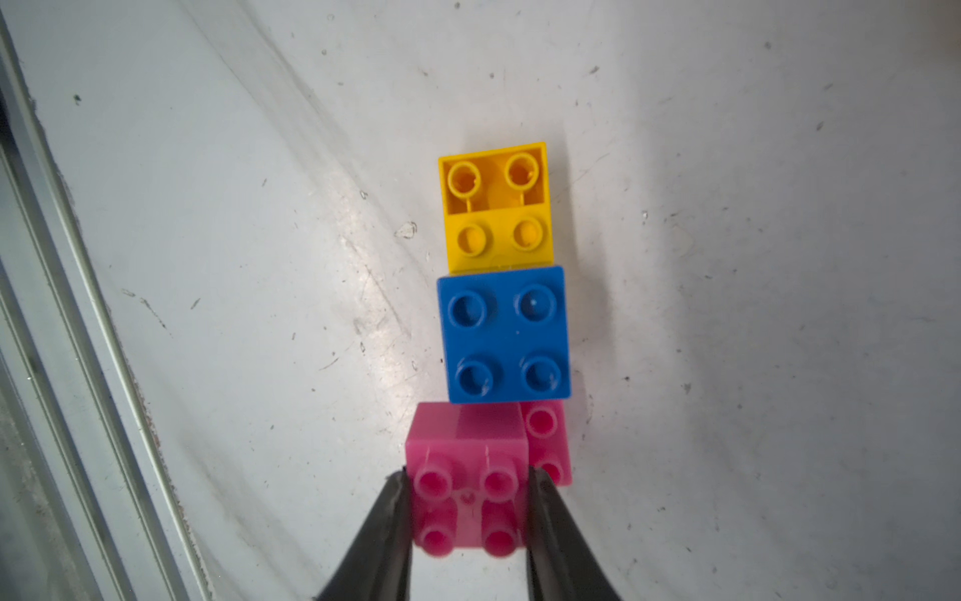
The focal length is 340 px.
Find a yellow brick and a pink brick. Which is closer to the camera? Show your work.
Yellow brick: at (496, 209), depth ≈ 10.1 cm
Pink brick: at (466, 469), depth ≈ 7.8 cm
Comparison: 7.8 < 10.1
Answer: pink brick
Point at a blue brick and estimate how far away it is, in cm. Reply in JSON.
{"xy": [504, 334], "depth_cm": 8.2}
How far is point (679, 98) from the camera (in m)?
0.105
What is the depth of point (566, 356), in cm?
8.1
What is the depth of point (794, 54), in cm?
10.0
